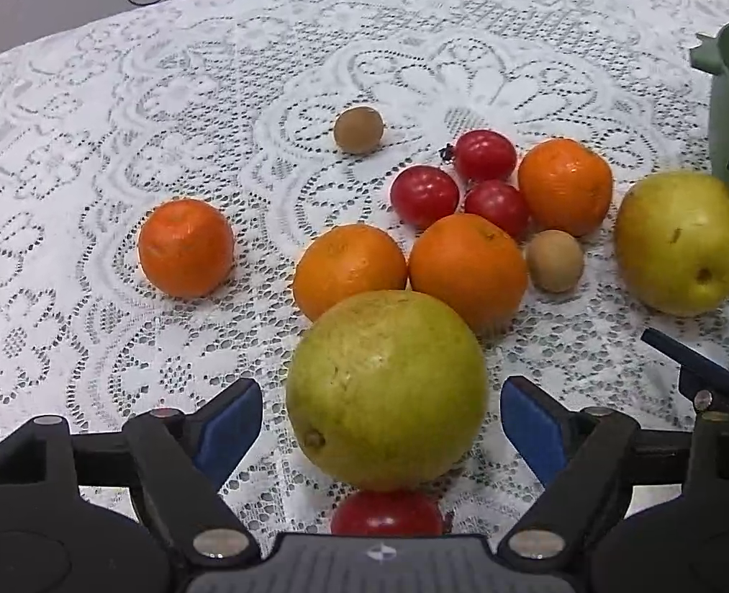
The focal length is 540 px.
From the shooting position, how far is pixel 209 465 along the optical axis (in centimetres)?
10.8

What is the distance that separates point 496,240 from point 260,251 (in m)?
0.114

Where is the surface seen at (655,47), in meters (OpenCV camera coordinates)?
(0.241, -0.203, 0.362)

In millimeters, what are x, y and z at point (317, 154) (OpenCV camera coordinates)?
(-26, -79, 293)

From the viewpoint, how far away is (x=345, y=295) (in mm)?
200

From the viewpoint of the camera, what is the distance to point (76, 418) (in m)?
0.207

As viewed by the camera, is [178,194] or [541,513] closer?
[541,513]

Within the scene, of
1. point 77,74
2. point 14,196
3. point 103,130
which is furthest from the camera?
point 77,74

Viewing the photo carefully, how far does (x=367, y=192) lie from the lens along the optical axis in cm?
27.5

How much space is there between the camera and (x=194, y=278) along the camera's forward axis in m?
0.224

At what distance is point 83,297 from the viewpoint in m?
0.245

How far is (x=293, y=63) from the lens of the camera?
1.173 feet

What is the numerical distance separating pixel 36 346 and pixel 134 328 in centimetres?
5.6

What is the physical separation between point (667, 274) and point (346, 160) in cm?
17.7

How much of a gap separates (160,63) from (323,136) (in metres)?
0.181

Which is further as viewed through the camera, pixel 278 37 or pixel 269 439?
pixel 278 37

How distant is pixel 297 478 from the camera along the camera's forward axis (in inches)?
7.51

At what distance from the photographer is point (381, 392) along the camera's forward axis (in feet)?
0.479

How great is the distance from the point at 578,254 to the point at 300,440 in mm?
142

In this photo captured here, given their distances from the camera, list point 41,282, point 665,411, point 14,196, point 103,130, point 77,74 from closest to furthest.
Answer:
point 665,411
point 41,282
point 14,196
point 103,130
point 77,74

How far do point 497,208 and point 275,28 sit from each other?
0.900 ft

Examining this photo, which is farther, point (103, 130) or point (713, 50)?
point (103, 130)

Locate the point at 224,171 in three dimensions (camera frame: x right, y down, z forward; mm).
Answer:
(-79, -69, 290)
